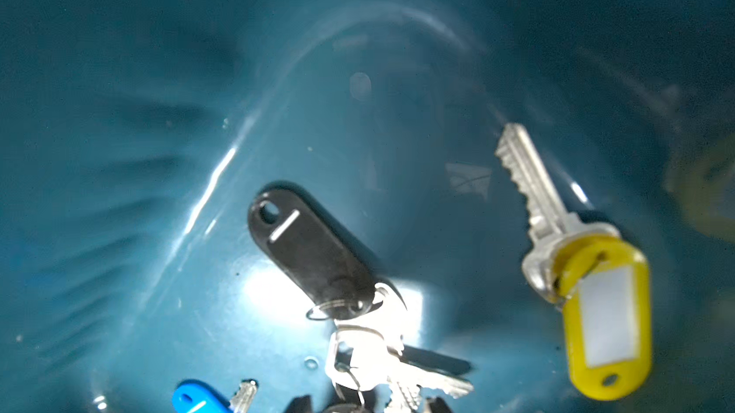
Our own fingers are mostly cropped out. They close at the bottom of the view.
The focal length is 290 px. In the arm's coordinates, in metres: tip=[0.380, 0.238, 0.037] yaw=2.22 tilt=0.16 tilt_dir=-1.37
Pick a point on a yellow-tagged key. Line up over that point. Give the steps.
Yellow-tagged key: pixel (605, 275)
Where the gripper would land: (385, 363)
Error right in the image ≈ 0.062 m
Error up in the image ≈ 0.044 m
Image right, in the arm's axes = (cos(yaw), sin(yaw)) = (cos(2.22), sin(2.22)) = (-0.605, 0.797)
Image up, in the arm's axes = (-sin(yaw), cos(yaw)) = (-0.797, -0.605)
Move = error right × image right + error up × image up = 0.062 × (-0.605, 0.797) + 0.044 × (-0.797, -0.605) = (-0.073, 0.023) m
Target = tip + move = (0.380, 0.238) + (-0.073, 0.023) = (0.307, 0.261) m
Distance to move = √((-0.073)² + 0.023²) = 0.077 m
Already lined up (within 0.02 m)? 0.077 ≥ 0.02, so no
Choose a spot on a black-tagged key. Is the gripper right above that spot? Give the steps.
Black-tagged key: pixel (290, 233)
Where the gripper would land: (385, 363)
Error right in the image ≈ -0.032 m
Error up in the image ≈ 0.048 m
Image right, in the arm's axes = (cos(yaw), sin(yaw)) = (cos(2.22), sin(2.22)) = (-0.605, 0.797)
Image up, in the arm's axes = (-sin(yaw), cos(yaw)) = (-0.797, -0.605)
Move = error right × image right + error up × image up = -0.032 × (-0.605, 0.797) + 0.048 × (-0.797, -0.605) = (-0.019, -0.055) m
Target = tip + move = (0.380, 0.238) + (-0.019, -0.055) = (0.361, 0.183) m
Distance to move = √((-0.019)² + (-0.055)²) = 0.058 m
Lined up (within 0.02 m)? 0.058 ≥ 0.02, so no
